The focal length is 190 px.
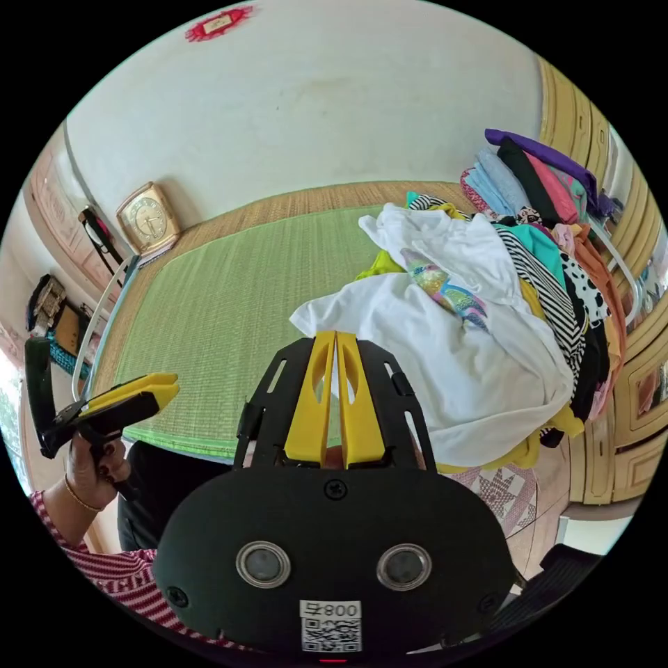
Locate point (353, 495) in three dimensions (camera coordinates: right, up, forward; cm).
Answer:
(0.5, -4.3, 4.3)

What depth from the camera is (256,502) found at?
0.129ft

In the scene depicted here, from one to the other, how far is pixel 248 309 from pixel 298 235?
327mm

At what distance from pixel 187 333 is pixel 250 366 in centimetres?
26.6

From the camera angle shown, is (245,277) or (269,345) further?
(245,277)

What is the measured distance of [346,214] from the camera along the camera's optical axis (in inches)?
25.70

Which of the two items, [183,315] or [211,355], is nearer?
[211,355]

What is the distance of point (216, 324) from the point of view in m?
0.472

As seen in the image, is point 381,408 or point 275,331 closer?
point 381,408

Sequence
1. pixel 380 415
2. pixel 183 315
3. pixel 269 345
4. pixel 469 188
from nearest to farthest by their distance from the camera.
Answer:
pixel 380 415
pixel 269 345
pixel 183 315
pixel 469 188

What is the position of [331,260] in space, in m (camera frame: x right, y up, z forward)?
(-0.014, 0.223, 0.538)

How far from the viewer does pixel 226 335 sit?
45.0 cm

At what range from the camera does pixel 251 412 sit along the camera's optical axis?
70 mm

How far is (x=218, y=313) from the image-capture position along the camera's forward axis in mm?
490

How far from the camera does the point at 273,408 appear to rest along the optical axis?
71mm

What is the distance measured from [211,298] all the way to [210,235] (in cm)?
47.0

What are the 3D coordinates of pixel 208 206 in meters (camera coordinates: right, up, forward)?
(-0.684, 0.701, 0.767)

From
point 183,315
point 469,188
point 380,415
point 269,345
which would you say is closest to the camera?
point 380,415

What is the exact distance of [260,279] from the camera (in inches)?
21.21

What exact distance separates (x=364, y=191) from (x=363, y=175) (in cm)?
14.4

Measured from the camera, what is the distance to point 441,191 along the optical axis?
73.7cm

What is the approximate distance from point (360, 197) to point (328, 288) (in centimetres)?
54.9
